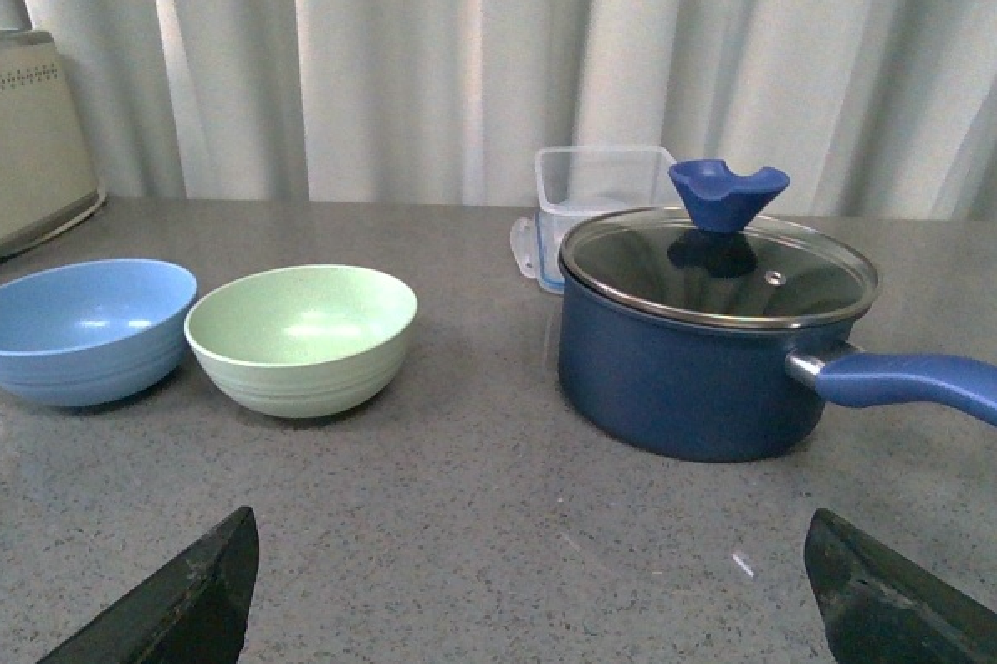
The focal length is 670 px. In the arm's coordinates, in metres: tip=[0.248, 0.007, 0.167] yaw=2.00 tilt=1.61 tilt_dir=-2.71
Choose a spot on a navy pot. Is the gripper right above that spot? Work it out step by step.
Navy pot: at (715, 343)
Spot straight below the gripper: below the image
Gap right in the image ≈ 0.108 m
Gap up in the image ≈ 0.209 m
Image right, in the arm's axes = (cos(yaw), sin(yaw)) = (cos(2.00), sin(2.00)) = (-0.416, 0.909)
Image up, in the arm's axes = (-sin(yaw), cos(yaw)) = (-0.909, -0.416)
Move = gap right × image right + gap up × image up = 0.108 × (-0.416, 0.909) + 0.209 × (-0.909, -0.416) = (-0.235, 0.011) m
Goal = tip + move = (0.248, 0.007) + (-0.235, 0.011) = (0.013, 0.018) m
Distance to move = √((-0.235)² + 0.011²) = 0.235 m
Lined up (within 0.02 m)? 0.235 ≥ 0.02, so no
